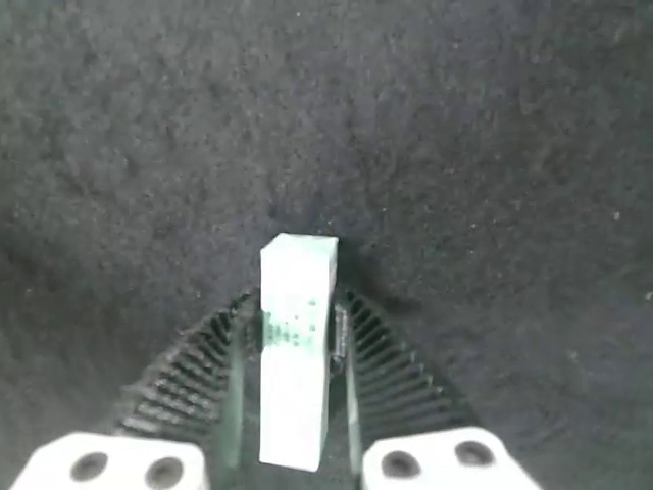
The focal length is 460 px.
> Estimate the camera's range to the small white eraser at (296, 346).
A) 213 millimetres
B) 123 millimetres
B)
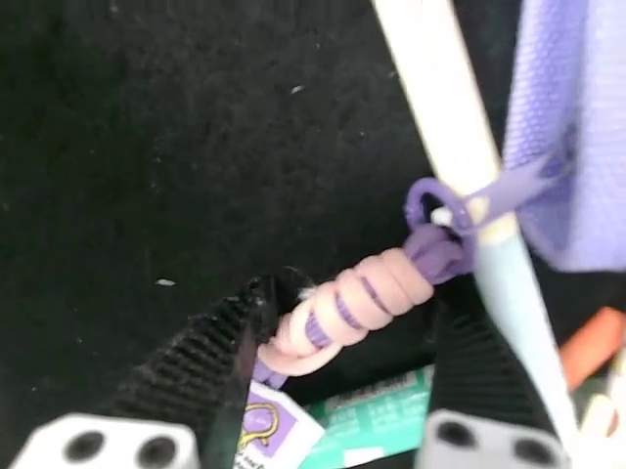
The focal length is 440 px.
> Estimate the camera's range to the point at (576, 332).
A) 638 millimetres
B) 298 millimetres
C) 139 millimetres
C)
